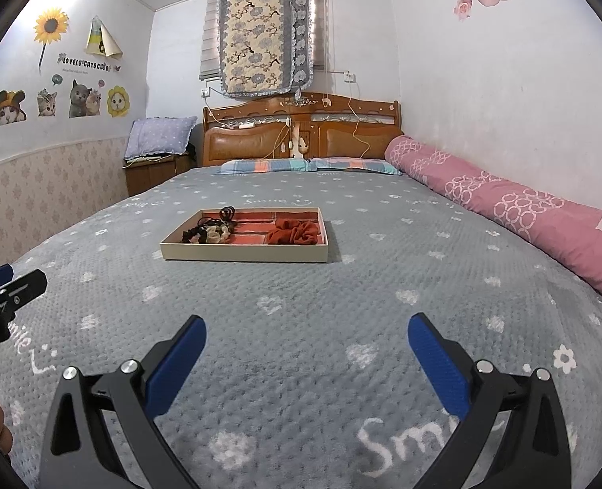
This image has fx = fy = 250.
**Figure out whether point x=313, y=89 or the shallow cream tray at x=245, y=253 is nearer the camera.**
The shallow cream tray at x=245, y=253.

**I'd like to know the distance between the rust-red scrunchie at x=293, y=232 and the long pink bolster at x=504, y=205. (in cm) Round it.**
72 cm.

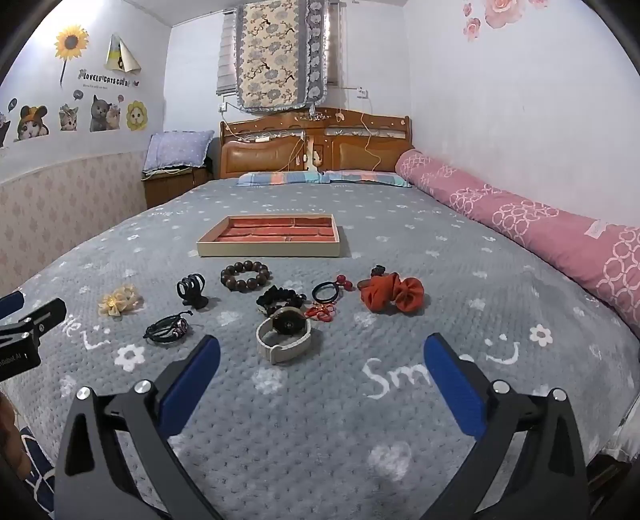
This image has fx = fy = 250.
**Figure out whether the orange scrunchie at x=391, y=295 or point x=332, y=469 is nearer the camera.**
Point x=332, y=469.

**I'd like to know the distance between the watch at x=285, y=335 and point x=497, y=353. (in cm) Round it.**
29 cm.

